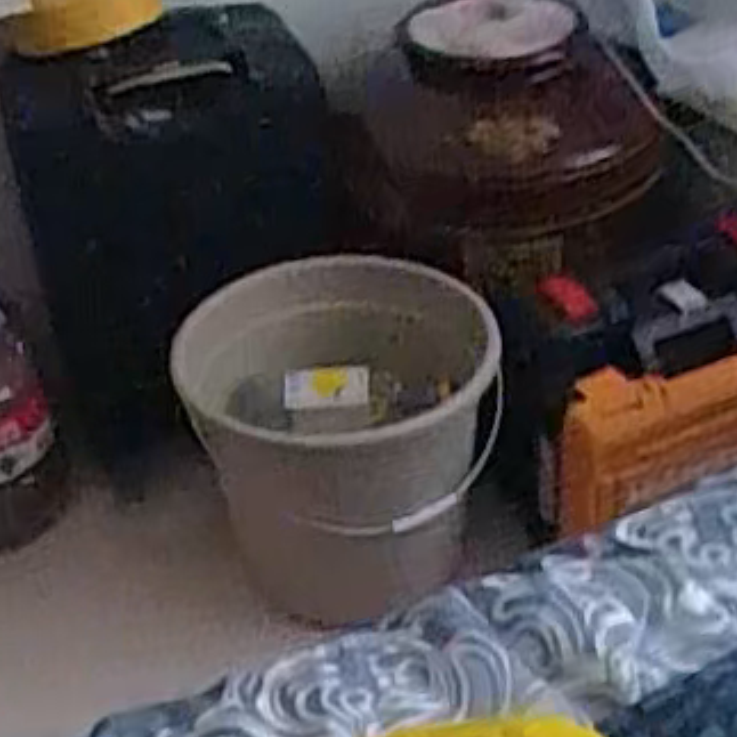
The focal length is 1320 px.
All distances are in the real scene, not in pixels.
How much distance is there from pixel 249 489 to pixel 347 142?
1.477 feet

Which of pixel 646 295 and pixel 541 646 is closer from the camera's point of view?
pixel 541 646

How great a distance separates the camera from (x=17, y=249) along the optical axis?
1672 millimetres

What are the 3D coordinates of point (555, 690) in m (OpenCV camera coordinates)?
(0.109, 0.188, 0.757)

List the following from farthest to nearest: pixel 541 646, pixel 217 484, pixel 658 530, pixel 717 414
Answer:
pixel 217 484 → pixel 717 414 → pixel 658 530 → pixel 541 646

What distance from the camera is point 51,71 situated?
157.2 cm

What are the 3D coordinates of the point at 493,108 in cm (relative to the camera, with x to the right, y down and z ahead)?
(15.1, -31.0, 162.9)

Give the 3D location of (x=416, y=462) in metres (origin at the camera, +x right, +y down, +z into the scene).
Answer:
(0.053, 0.105, 1.467)

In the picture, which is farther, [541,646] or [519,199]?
[519,199]

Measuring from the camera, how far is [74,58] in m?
1.564

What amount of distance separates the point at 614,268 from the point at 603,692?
0.953 meters

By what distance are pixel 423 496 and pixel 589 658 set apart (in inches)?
28.98

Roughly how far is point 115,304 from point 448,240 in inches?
17.26

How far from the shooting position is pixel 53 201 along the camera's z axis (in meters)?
1.651

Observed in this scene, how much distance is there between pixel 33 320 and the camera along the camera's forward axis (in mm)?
1710

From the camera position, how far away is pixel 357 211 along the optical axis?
165.0cm

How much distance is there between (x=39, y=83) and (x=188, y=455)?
0.494 meters

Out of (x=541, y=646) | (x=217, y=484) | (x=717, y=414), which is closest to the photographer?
(x=541, y=646)

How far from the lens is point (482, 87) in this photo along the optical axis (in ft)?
5.359

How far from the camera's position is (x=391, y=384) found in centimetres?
164.7

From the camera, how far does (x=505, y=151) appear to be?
1.634 metres

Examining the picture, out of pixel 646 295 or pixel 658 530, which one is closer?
pixel 658 530

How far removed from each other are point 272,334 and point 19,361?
336 mm
